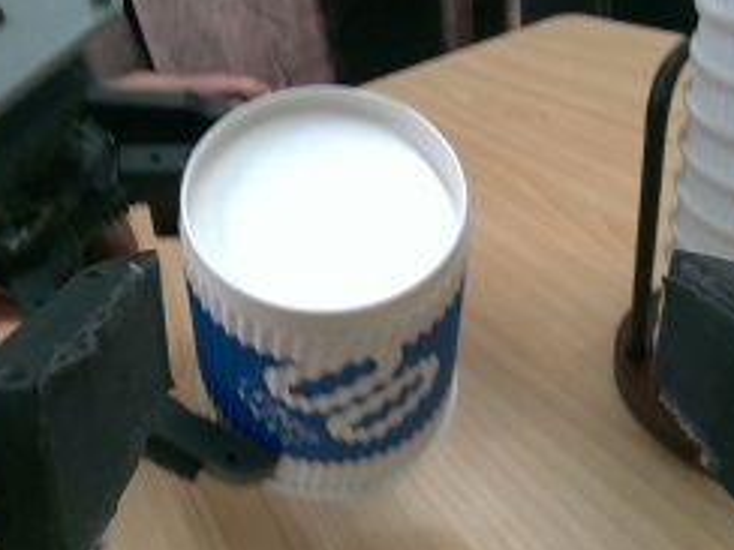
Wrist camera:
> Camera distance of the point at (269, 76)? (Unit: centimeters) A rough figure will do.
Approx. 130 cm.
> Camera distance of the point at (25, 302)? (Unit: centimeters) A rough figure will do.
Approx. 17 cm.
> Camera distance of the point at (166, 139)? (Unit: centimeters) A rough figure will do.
Approx. 20 cm.
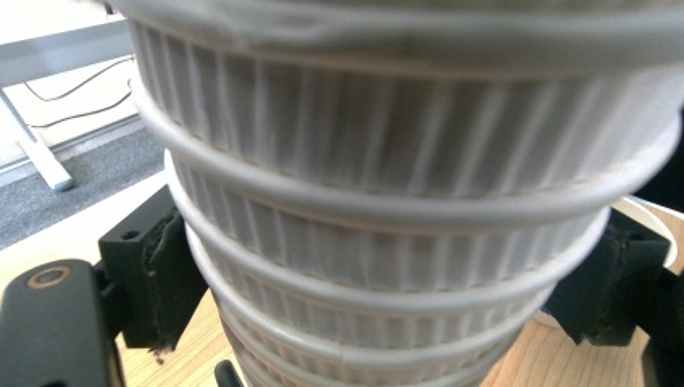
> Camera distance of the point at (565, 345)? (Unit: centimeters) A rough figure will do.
Approx. 26 cm.
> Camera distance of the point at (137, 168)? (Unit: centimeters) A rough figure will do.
Approx. 138 cm.
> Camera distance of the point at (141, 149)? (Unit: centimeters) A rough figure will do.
Approx. 147 cm.
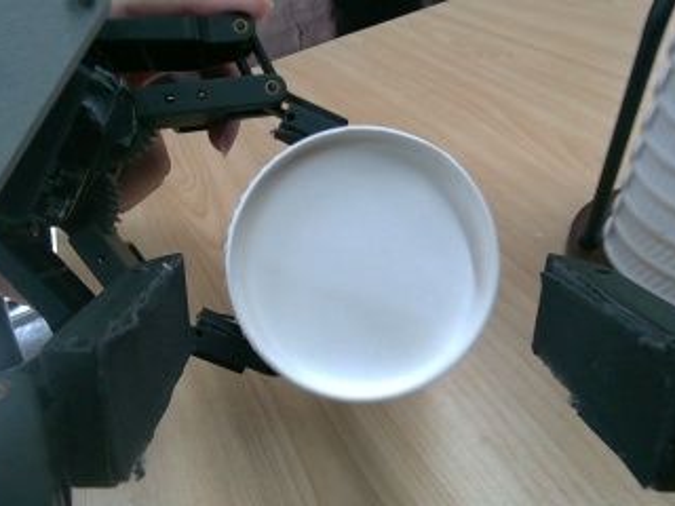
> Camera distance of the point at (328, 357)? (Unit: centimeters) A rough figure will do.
Approx. 10 cm.
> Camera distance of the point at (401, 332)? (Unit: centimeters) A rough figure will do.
Approx. 10 cm.
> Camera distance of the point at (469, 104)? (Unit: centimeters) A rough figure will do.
Approx. 36 cm.
